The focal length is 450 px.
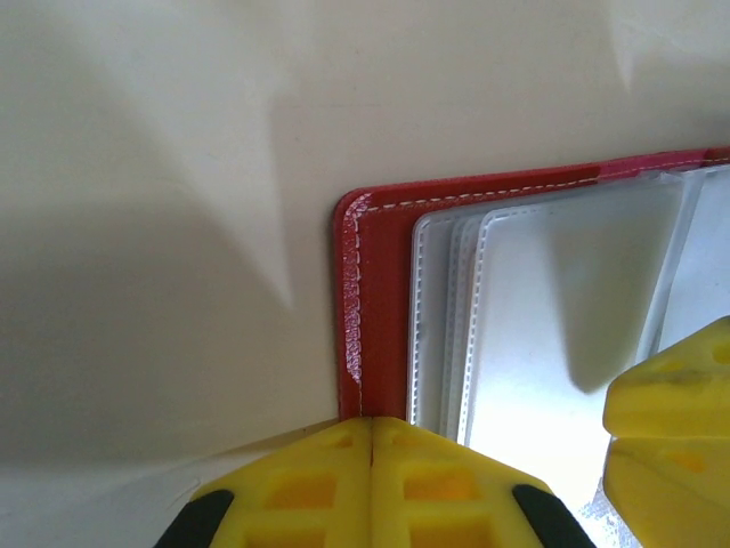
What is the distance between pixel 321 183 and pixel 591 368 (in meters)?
0.086

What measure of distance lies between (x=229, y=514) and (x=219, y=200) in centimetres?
4.3

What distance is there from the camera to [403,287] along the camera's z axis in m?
0.081

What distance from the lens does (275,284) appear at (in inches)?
2.90

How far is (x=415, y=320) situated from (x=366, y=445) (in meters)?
0.024

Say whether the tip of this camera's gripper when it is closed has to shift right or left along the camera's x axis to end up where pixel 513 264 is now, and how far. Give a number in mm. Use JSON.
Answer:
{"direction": "right", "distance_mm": 27}

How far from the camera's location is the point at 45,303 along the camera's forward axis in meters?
0.059

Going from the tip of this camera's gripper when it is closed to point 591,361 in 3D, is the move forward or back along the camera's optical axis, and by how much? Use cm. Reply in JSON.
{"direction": "forward", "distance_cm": 1.9}

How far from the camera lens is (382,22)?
0.219 feet

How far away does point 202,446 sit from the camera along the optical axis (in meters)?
0.078

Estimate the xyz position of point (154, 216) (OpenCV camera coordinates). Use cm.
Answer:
(-2.9, -0.8, 6.2)

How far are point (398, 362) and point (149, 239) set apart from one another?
49 mm

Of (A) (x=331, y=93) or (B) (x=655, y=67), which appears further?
(B) (x=655, y=67)

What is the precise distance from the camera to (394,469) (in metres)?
0.069

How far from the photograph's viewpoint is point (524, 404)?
0.105 m

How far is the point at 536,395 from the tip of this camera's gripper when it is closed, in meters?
0.041

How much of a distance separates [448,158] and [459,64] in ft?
0.051

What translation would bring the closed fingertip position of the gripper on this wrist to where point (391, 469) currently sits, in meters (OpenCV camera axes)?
(0.002, -0.005, -0.024)

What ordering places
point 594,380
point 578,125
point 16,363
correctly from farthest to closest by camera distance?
point 594,380
point 578,125
point 16,363

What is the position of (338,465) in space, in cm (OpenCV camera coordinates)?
(-0.4, 3.1, 7.1)

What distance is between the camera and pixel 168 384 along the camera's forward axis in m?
0.071

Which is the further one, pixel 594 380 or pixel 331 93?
pixel 594 380

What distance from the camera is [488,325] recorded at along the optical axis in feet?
0.294

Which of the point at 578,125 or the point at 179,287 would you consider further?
the point at 578,125

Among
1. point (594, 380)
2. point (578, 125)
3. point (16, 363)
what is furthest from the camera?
point (594, 380)

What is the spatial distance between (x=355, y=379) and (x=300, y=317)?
0.017 m

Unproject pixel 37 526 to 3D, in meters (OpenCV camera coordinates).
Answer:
(-0.051, 0.040, 0.070)
